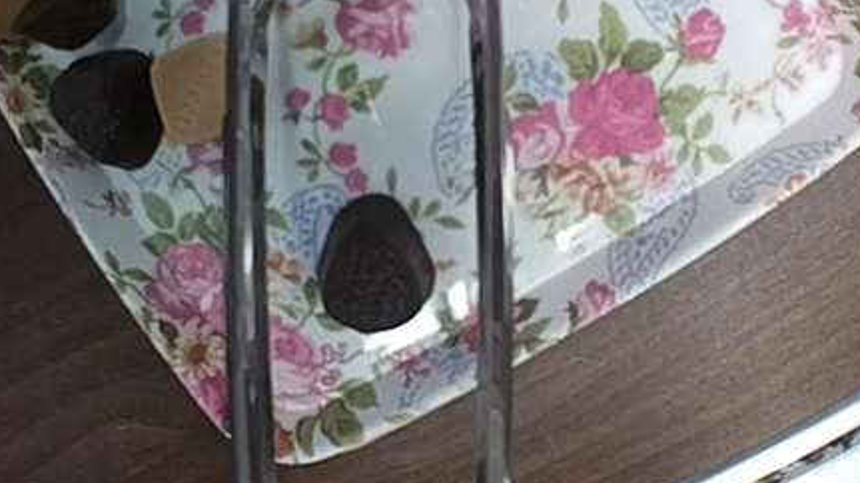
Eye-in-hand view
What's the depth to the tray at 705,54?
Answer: About 152 mm.
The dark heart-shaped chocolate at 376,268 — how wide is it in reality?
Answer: About 28 mm.
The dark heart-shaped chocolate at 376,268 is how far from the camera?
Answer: About 162 mm.
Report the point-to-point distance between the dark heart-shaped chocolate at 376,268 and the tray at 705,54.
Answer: About 99 mm.
